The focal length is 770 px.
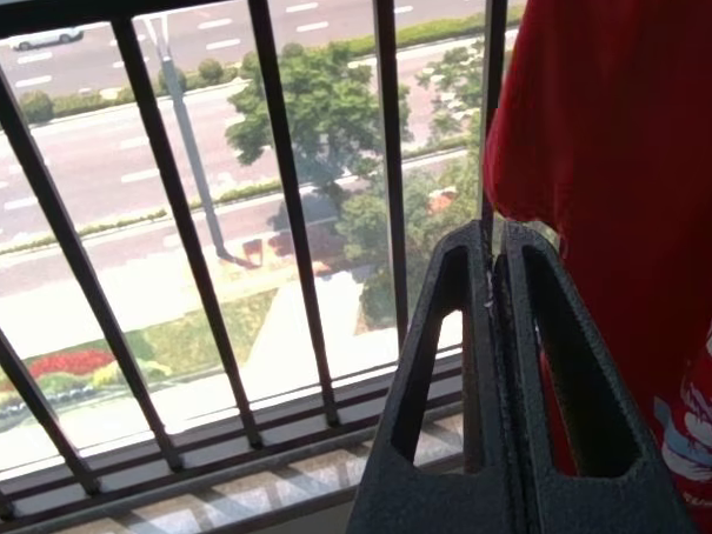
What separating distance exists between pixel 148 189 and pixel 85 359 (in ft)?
0.929

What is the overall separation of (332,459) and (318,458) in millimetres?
22

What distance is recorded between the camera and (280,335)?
109.5 centimetres

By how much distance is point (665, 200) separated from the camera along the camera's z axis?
430 millimetres

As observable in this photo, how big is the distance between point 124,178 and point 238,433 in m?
0.497

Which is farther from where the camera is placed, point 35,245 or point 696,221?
point 35,245

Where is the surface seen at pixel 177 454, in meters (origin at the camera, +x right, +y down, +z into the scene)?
(-0.264, 0.281, 1.173)

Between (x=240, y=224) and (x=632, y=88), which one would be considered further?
(x=240, y=224)

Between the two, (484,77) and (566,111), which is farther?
(484,77)

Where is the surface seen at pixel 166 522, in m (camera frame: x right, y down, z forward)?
(-0.282, 0.385, 1.177)

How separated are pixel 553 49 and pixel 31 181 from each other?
612 millimetres

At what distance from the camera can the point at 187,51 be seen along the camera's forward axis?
777 millimetres

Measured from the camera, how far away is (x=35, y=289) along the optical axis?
0.929 meters

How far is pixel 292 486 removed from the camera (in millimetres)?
1202

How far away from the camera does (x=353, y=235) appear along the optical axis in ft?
3.285

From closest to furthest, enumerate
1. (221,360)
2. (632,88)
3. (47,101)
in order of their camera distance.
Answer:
(632,88) < (47,101) < (221,360)

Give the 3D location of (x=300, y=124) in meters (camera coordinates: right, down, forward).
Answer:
(-0.059, -0.159, 0.867)

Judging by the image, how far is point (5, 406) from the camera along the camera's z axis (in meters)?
1.046

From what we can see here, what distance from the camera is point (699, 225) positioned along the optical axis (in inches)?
17.12

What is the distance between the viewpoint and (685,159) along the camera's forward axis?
41.3cm

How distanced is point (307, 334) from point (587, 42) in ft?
2.531

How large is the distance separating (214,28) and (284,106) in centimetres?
11.2

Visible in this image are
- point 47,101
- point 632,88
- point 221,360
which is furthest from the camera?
point 221,360
